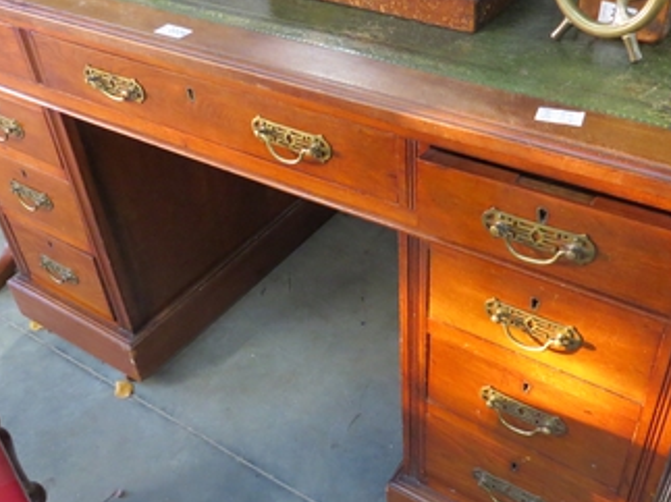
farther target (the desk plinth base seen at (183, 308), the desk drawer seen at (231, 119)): desk plinth base
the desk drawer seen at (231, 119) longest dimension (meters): 0.51
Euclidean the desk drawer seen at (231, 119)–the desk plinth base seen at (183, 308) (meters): 0.80
